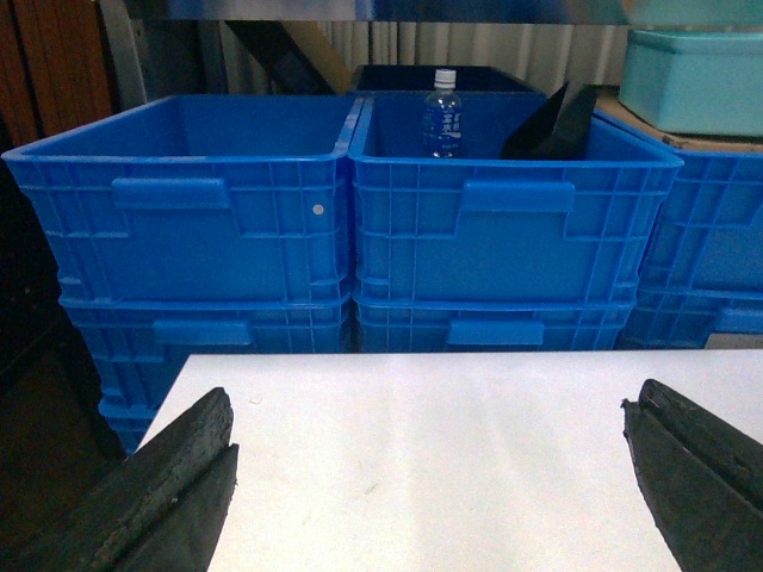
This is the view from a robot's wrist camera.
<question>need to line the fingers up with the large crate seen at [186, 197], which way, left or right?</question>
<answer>left</answer>
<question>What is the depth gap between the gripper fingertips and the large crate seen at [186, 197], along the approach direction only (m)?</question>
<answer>0.351m</answer>
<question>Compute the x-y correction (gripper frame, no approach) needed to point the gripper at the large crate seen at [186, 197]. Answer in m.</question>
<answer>left by 0.194m / down by 0.075m</answer>
